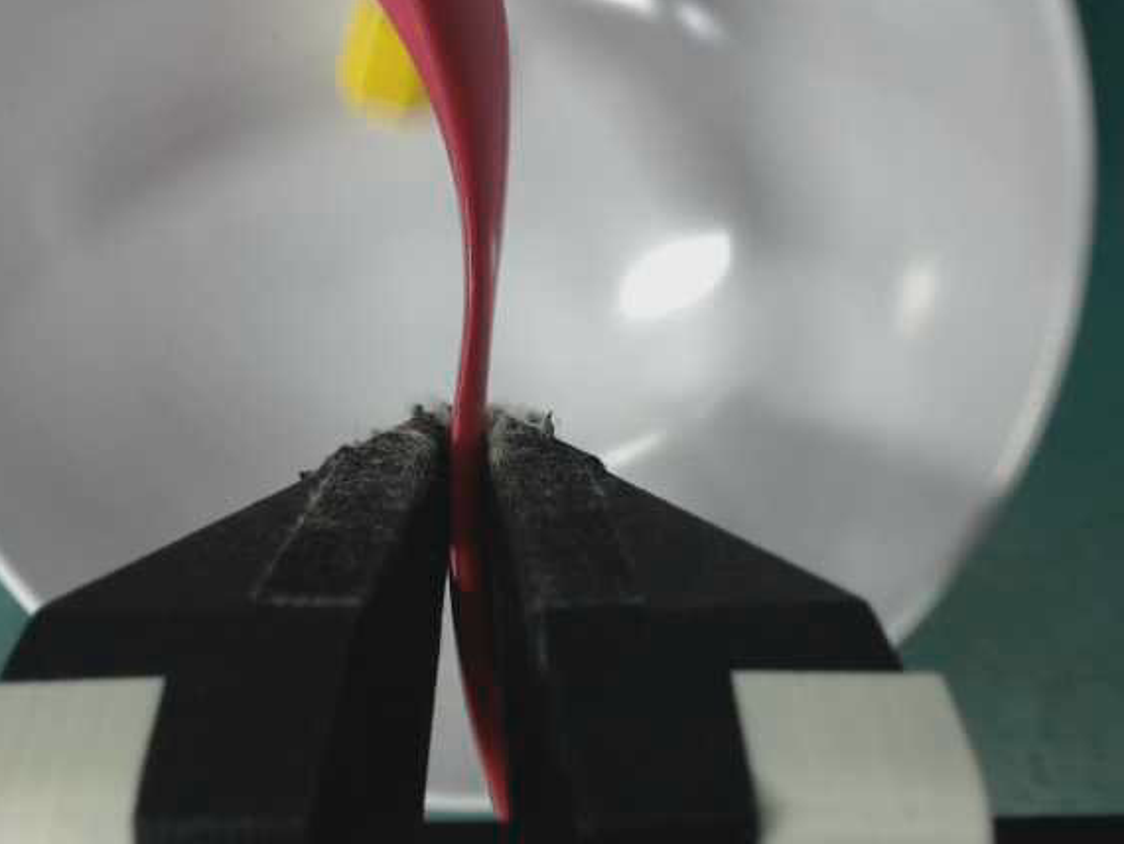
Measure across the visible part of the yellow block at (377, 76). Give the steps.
Real size ≈ 1.6 cm
Opposite edges: (351, 23), (397, 116)
Apparent size = √((397 - 351)² + (116 - 23)²) = 104 px
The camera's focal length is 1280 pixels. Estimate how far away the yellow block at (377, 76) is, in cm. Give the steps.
Depth = focal length × real size / apparent size = 1280 × 1.6 / 104 = 19.7 cm
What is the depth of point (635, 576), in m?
0.093
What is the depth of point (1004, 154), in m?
0.155
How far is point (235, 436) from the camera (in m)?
0.209
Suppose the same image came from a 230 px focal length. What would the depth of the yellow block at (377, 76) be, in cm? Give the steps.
Depth = focal length × real size / apparent size = 230 × 1.6 / 104 = 3.5 cm
